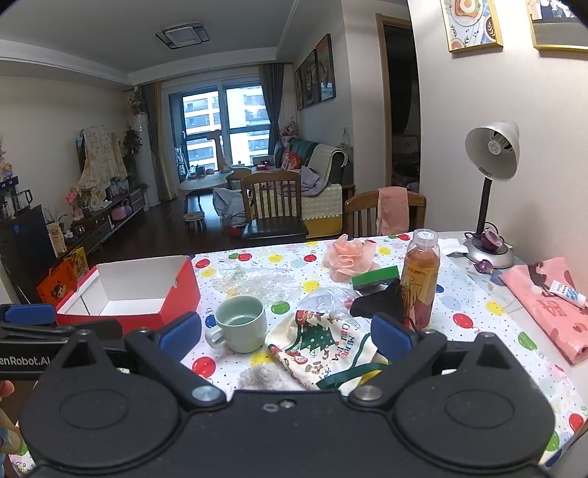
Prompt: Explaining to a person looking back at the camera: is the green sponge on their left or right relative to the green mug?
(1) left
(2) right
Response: 1

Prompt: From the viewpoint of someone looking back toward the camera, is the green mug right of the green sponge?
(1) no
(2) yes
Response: 2

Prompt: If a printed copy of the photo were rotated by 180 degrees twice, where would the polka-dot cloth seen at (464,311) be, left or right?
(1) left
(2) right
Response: 2

